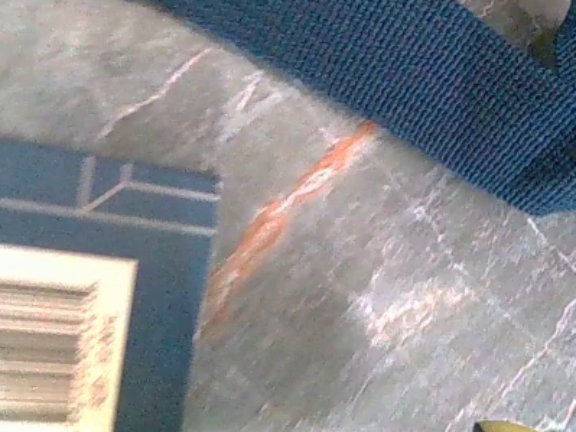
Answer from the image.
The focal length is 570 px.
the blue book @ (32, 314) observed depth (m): 0.087
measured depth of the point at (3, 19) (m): 0.090
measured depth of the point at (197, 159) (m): 0.099
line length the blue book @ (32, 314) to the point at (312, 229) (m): 0.049
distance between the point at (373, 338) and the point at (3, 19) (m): 0.084
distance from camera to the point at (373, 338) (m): 0.112
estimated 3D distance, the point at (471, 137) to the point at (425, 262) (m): 0.026
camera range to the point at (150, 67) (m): 0.095
